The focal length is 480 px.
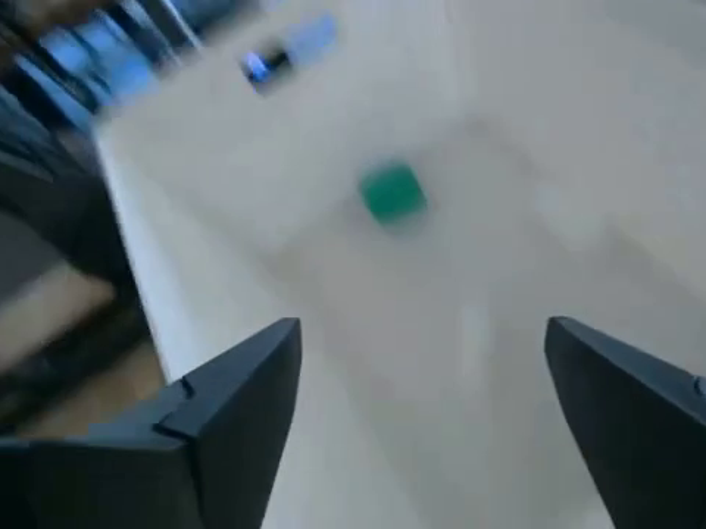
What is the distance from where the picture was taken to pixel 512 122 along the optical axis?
1.415ft

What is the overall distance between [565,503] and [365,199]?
12.38 inches

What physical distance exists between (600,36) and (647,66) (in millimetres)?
38

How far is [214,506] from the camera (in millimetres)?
66

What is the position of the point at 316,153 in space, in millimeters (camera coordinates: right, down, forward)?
(-31, -99, 432)

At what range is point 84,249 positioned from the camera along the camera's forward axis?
16.09 inches

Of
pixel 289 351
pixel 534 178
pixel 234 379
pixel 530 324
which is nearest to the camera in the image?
pixel 234 379

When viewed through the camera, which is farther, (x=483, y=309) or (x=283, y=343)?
(x=483, y=309)

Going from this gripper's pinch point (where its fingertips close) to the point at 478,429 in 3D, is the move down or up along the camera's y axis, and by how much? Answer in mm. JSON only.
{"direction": "down", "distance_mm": 105}

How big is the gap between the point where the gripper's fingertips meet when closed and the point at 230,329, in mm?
208

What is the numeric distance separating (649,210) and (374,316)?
0.774 ft

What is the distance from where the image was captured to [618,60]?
0.276 metres

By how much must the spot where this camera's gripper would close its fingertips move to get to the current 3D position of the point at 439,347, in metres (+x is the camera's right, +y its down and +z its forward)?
(0.053, 0.051, 0.287)

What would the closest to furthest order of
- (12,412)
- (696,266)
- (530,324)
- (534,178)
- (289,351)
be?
(289,351) → (696,266) → (530,324) → (534,178) → (12,412)

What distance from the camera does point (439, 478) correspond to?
345 mm

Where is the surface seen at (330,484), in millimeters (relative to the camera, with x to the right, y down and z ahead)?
(-12, 125, 272)

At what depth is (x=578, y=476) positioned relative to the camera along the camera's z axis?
309 millimetres

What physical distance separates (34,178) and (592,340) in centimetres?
45.0

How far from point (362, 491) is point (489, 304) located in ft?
0.594

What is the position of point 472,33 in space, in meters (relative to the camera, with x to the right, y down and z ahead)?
(0.104, -0.199, 0.402)

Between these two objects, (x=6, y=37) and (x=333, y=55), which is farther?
(x=6, y=37)

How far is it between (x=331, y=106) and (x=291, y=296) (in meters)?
0.180

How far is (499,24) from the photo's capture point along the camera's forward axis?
36.5 cm

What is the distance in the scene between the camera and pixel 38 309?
2.020 ft

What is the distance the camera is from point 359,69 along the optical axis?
39.6 centimetres

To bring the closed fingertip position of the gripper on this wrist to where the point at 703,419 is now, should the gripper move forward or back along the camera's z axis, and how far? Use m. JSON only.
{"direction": "back", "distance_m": 0.049}

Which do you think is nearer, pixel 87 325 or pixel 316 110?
pixel 316 110
